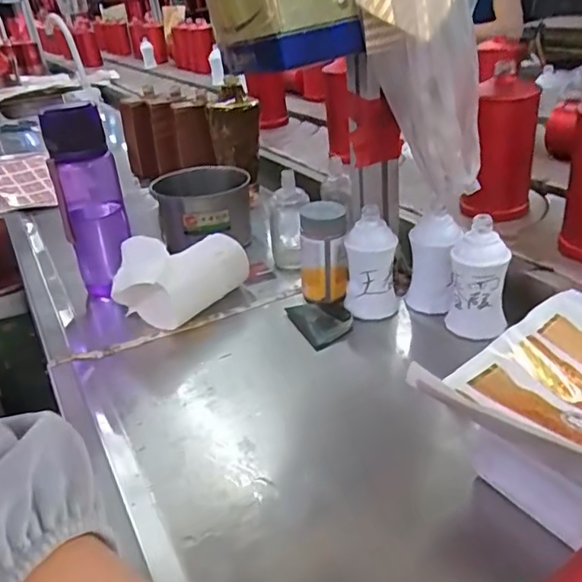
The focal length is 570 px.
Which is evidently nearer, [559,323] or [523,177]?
[559,323]

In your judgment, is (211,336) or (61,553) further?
(211,336)

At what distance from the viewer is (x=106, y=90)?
2073mm

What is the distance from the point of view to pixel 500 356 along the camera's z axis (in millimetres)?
430

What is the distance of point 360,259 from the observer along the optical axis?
0.595 metres

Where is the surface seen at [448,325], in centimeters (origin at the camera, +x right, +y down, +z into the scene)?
(16.4, 3.6, 59.1)

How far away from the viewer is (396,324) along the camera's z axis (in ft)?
2.037

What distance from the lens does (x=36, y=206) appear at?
1.024m

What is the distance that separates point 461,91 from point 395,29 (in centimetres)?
8.5

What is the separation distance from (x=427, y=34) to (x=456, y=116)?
7.4cm

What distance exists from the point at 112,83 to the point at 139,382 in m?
1.751

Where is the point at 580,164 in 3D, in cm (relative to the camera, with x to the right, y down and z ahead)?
(31.2, -13.6, 61.2)

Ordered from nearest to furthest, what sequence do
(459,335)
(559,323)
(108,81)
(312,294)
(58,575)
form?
(58,575)
(559,323)
(459,335)
(312,294)
(108,81)

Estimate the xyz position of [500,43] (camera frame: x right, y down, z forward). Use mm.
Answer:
(374, -440, 1010)

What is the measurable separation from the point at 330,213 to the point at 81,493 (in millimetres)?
420

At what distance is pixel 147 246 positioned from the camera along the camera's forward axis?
0.662m

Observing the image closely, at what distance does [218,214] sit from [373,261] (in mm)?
254

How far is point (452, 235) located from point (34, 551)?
0.493m

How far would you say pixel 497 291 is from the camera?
0.549m

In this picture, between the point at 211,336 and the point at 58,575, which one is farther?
the point at 211,336

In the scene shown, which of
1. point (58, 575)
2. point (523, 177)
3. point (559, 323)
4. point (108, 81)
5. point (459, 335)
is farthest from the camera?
point (108, 81)

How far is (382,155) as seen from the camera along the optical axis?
625 mm

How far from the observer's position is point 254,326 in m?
0.631
